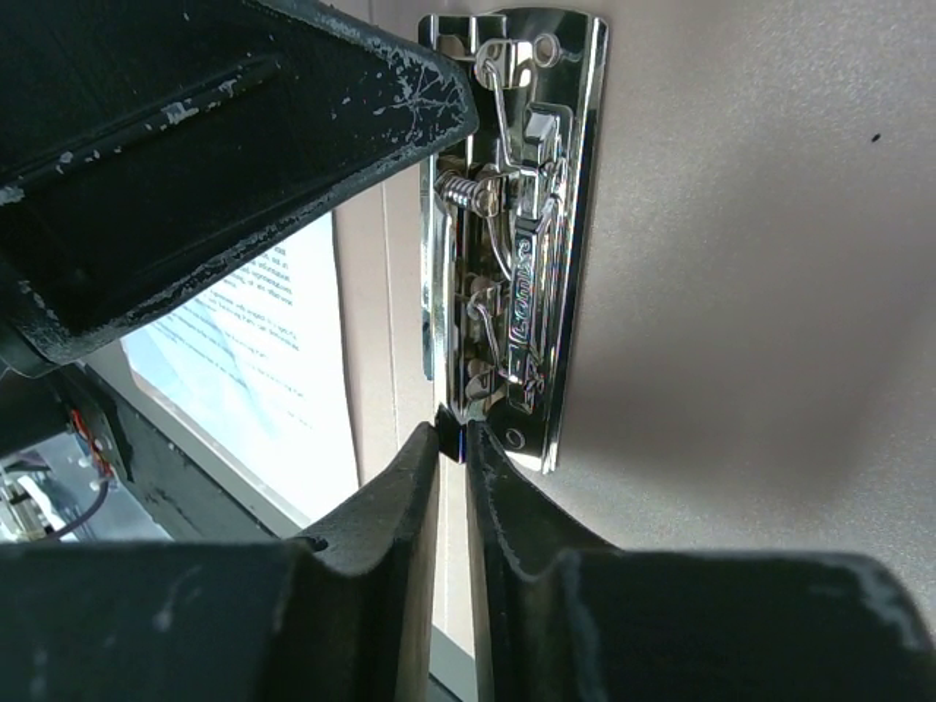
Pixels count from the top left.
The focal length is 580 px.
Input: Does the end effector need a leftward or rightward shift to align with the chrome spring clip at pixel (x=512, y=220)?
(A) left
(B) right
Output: B
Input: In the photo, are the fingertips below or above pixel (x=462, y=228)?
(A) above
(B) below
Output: B
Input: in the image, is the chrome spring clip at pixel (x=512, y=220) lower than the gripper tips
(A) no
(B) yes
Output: A
